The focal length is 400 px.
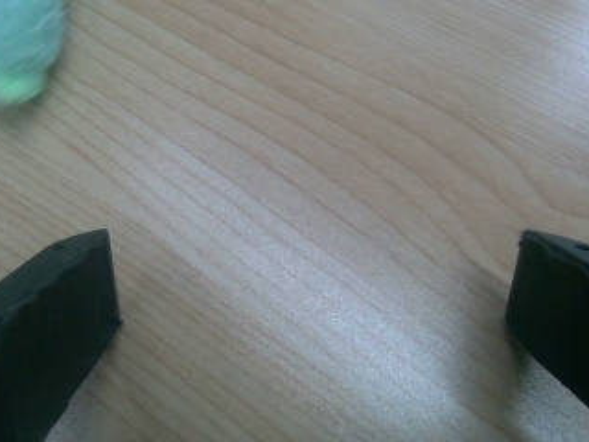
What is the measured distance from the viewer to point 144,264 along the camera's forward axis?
0.102 metres

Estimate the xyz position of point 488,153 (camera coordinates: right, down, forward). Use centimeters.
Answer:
(5.7, -2.0, 12.0)

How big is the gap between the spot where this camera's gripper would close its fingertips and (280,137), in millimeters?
33

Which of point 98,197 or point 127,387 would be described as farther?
point 98,197

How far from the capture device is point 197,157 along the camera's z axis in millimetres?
116

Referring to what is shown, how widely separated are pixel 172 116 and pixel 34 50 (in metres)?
0.057

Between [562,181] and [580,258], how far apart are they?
0.185 feet

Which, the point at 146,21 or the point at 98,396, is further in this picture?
the point at 146,21

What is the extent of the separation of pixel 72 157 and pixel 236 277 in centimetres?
6.2

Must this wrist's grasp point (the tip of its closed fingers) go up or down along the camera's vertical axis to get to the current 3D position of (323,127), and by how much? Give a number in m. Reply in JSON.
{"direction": "up", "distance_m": 0.035}

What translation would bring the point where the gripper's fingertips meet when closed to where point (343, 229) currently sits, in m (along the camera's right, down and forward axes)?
(0.010, -0.004, -0.005)

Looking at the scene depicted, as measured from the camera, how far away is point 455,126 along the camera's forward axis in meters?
0.124

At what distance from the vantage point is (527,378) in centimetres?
9.4

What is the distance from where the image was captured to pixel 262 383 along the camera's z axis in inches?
3.57

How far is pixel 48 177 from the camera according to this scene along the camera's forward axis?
111 millimetres

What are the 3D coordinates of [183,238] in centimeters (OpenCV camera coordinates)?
(-3.0, 0.5, 10.5)

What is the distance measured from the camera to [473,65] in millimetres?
136

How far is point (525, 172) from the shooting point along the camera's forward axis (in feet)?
0.387

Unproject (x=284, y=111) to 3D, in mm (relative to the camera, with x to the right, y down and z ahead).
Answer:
(-3, -34, 124)

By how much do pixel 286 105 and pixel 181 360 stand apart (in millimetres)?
80

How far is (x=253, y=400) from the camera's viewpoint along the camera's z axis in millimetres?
89

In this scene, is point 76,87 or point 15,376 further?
point 76,87

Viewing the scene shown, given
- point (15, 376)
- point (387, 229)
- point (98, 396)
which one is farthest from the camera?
point (387, 229)

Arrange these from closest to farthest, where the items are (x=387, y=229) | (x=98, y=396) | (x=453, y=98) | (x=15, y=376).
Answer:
(x=15, y=376)
(x=98, y=396)
(x=387, y=229)
(x=453, y=98)

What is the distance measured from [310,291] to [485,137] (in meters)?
0.072

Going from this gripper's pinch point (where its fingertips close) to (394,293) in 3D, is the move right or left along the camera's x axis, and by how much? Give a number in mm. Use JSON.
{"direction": "right", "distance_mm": 21}

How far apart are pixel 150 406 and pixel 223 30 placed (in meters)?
0.121
